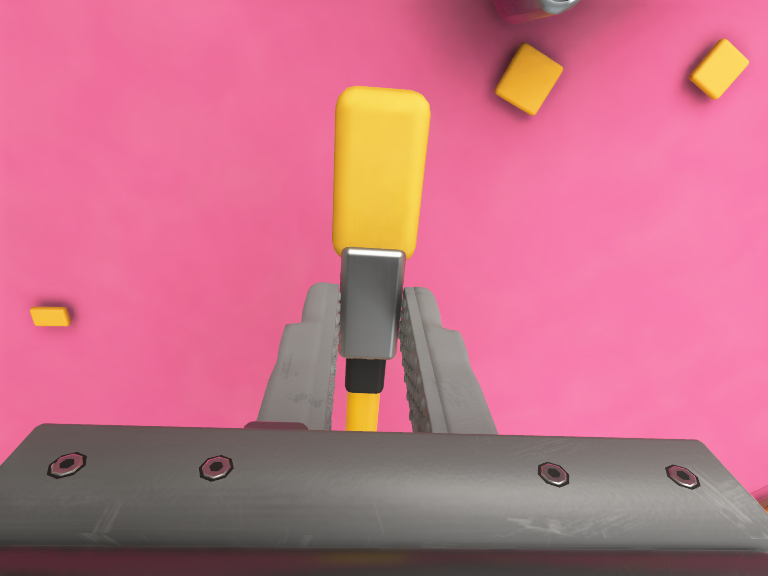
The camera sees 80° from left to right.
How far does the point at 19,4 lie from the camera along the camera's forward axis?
219 mm

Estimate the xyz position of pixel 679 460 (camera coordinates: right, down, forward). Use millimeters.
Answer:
(48, 28, 75)

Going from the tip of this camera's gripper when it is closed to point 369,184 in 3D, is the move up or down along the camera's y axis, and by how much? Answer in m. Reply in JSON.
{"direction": "up", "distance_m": 0.040}

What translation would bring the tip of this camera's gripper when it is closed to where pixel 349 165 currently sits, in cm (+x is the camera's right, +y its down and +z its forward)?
(-0.6, -4.5, -2.3)

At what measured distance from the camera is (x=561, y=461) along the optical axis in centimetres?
7.3

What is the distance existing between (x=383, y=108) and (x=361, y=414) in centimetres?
12.2

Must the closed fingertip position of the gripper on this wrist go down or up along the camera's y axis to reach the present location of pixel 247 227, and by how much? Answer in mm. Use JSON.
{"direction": "up", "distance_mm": 44}

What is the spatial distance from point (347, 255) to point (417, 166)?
1.43 inches

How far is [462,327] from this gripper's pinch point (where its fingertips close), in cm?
15.7

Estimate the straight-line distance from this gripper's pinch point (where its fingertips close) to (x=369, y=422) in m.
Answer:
0.059

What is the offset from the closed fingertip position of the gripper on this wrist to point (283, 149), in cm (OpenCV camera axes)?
(-5.0, -8.4, 8.9)

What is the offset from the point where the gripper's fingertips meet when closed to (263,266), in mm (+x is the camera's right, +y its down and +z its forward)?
(-69, -21, 120)

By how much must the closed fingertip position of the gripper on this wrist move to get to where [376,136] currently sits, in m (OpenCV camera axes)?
(0.003, -0.053, -0.027)

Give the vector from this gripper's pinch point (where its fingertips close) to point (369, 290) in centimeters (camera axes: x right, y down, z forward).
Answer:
(0.0, -0.7, -0.6)

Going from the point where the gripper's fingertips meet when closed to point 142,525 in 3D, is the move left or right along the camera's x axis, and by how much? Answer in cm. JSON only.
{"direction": "left", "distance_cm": 2.5}

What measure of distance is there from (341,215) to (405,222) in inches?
0.82

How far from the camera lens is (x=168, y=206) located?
0.265 meters

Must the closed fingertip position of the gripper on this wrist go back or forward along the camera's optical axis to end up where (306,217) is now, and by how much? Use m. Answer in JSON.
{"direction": "forward", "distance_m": 0.107}

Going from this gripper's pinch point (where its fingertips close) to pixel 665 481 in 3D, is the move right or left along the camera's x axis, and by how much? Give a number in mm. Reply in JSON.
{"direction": "right", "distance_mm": 48}

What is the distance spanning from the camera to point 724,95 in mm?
249
